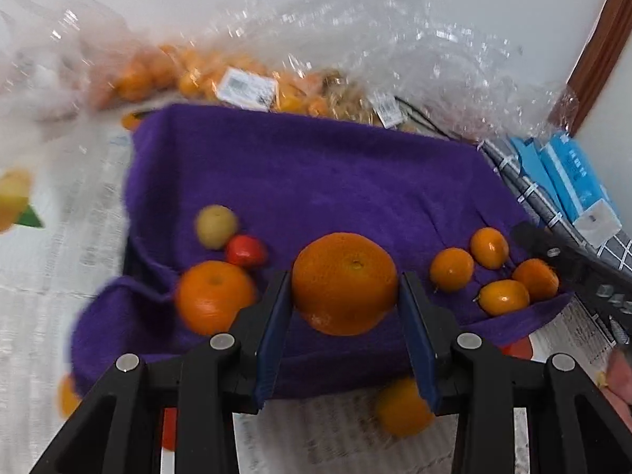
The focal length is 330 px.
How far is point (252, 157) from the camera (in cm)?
26.0
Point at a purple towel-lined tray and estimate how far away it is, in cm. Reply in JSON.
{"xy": [298, 179], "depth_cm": 26.4}
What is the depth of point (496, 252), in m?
0.247
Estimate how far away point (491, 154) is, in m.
0.342
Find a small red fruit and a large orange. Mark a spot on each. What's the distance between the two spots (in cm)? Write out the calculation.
Small red fruit: at (245, 251), depth ~ 17.6 cm
Large orange: at (342, 275), depth ~ 10.8 cm
Offset in the image plane ~ 5.5 cm
Depth offset = 17.6 - 10.8 = 6.8 cm
Straight-line distance = sqrt(offset in the image plane**2 + depth offset**2) = sqrt(5.5**2 + 6.8**2) = 8.7 cm
